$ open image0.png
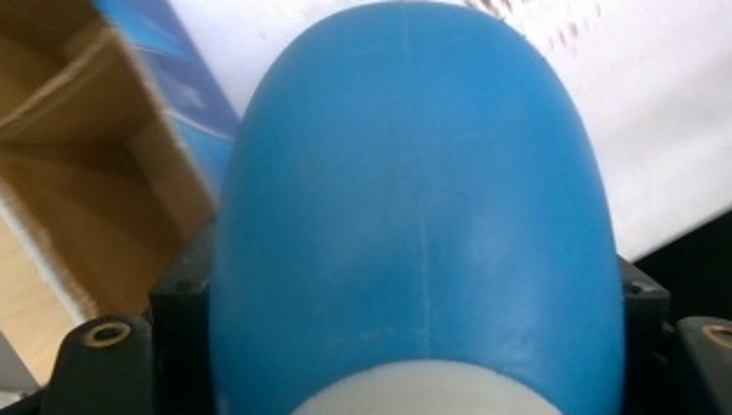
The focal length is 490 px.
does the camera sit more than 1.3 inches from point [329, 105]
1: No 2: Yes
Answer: 2
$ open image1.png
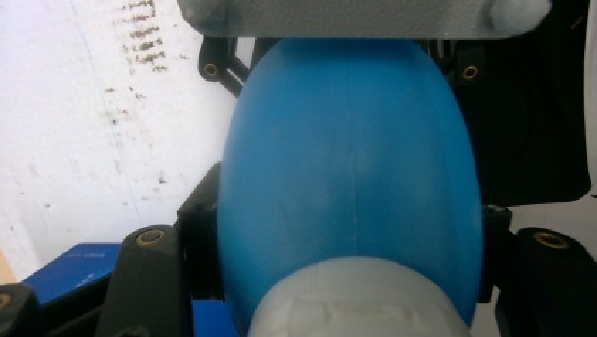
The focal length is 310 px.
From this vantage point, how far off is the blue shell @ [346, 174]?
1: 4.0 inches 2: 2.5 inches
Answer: 2
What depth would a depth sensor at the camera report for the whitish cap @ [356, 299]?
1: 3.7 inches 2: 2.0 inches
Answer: 2
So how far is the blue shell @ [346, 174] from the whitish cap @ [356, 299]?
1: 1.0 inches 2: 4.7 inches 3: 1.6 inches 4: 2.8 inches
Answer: 1
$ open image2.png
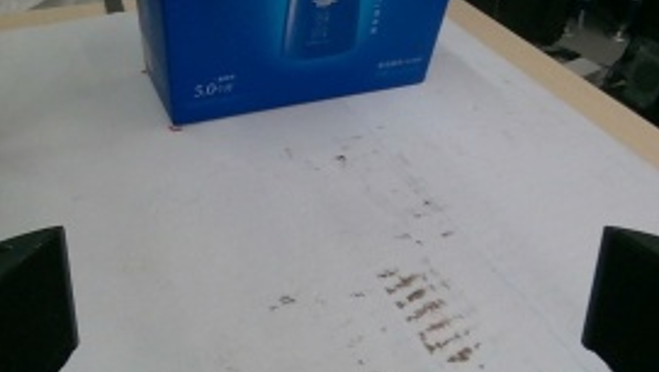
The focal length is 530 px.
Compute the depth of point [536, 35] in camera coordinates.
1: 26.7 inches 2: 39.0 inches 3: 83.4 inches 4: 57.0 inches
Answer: 3
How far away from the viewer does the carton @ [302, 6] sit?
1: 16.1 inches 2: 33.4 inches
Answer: 1
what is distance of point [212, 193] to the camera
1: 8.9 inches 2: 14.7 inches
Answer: 2
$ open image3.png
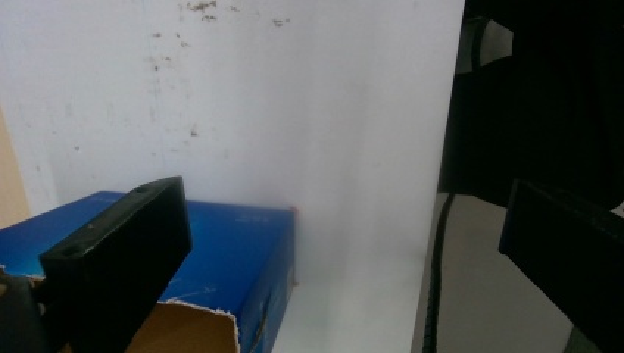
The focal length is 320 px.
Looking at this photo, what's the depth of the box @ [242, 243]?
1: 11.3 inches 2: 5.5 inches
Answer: 1
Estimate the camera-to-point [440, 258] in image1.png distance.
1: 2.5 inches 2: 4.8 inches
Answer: 1
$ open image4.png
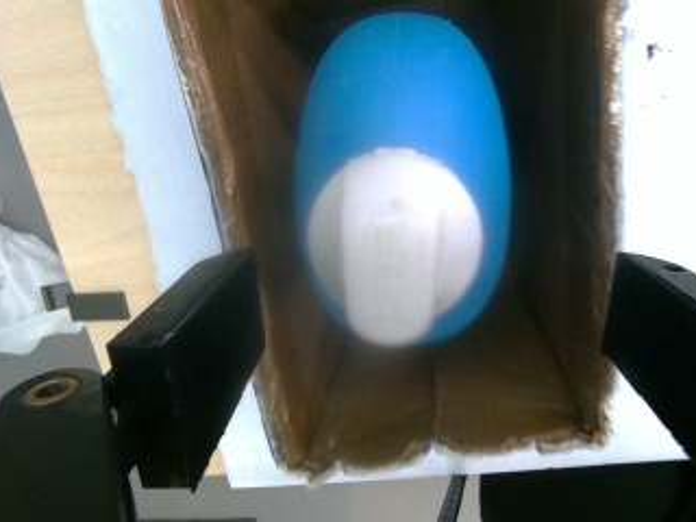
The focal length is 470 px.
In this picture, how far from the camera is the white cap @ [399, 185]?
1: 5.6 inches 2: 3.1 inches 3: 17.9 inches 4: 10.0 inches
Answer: 2
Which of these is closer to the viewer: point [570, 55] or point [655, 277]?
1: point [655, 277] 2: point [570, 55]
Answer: 1
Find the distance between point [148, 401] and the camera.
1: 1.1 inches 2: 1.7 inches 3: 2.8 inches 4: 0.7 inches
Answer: 3
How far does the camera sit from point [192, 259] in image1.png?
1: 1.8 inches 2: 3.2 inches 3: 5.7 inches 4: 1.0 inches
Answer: 2
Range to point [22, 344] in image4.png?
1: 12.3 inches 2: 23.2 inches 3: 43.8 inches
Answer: 3
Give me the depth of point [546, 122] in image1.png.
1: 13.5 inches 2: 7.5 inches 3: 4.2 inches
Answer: 1
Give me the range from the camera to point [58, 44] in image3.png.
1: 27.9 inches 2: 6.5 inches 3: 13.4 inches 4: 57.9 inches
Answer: 3
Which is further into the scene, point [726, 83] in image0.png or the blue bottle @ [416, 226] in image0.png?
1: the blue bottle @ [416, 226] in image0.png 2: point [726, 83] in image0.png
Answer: 2
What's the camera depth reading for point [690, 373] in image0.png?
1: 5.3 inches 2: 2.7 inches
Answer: 2
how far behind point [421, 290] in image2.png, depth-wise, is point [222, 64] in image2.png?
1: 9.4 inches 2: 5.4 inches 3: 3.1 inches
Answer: 3
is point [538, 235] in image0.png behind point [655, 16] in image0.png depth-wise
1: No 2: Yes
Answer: 1
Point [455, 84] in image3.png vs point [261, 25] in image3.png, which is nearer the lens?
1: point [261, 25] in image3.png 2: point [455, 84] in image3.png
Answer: 1
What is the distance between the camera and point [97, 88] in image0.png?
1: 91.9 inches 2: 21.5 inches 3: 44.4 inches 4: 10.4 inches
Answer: 4
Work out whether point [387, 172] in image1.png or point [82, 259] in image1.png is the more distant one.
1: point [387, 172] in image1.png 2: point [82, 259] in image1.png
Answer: 2
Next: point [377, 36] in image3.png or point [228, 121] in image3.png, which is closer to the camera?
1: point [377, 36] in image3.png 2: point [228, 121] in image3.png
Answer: 1
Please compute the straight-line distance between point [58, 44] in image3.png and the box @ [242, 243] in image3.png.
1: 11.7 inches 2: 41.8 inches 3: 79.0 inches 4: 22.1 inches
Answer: 1
